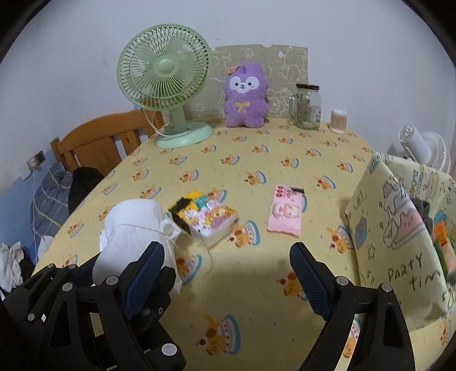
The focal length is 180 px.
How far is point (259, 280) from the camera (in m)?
0.152
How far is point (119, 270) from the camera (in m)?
0.101
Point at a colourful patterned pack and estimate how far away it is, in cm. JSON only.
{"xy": [205, 220], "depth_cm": 19.0}
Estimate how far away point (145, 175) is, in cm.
33.7
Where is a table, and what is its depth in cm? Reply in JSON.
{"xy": [256, 160], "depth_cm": 33.3}
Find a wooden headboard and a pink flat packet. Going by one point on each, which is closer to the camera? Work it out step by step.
Wooden headboard: at (100, 137), depth ≈ 67.6 cm
Pink flat packet: at (286, 213), depth ≈ 20.5 cm
Comparison: 20.5 < 67.6
Closer: pink flat packet
